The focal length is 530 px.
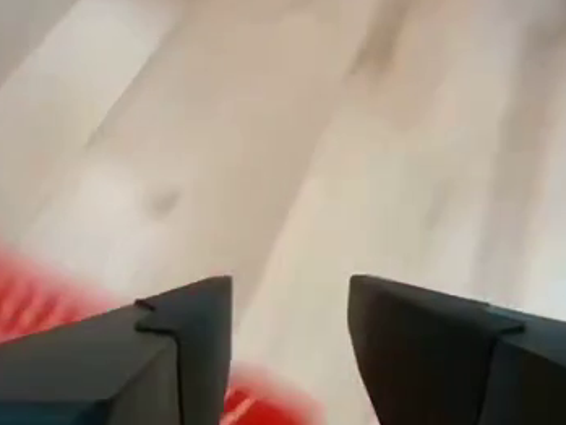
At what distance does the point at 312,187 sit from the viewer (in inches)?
9.90

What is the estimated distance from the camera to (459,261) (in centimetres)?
25.8

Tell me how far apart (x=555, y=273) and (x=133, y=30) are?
9.65 inches

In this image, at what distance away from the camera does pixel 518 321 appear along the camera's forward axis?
0.219 ft

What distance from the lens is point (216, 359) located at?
85mm

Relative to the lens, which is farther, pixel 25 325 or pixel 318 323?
pixel 318 323

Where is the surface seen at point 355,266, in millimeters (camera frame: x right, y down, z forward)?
(32, 25, 240)

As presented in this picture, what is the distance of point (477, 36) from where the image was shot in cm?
33.7

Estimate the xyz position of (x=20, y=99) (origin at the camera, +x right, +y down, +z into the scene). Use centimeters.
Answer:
(-11.8, -5.1, 22.6)

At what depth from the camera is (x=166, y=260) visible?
0.21m

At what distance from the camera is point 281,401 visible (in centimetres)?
20.4

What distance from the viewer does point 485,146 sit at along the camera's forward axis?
0.974 ft

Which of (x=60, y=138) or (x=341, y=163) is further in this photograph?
(x=341, y=163)

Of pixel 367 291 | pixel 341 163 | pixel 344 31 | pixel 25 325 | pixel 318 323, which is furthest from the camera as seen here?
pixel 344 31

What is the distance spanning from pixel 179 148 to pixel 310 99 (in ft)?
0.25

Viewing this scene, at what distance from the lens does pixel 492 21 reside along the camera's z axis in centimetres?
34.7

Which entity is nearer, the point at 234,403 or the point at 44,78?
the point at 234,403

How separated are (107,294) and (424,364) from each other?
0.15 m

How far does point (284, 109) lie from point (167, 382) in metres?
0.22

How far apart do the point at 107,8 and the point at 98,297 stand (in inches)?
6.01

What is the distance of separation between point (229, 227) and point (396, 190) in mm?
89

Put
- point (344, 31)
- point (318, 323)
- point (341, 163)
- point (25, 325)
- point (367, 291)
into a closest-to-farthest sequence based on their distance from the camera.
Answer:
1. point (367, 291)
2. point (25, 325)
3. point (318, 323)
4. point (341, 163)
5. point (344, 31)

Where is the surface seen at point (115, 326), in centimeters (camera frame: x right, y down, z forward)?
(-2.1, 1.5, 6.5)
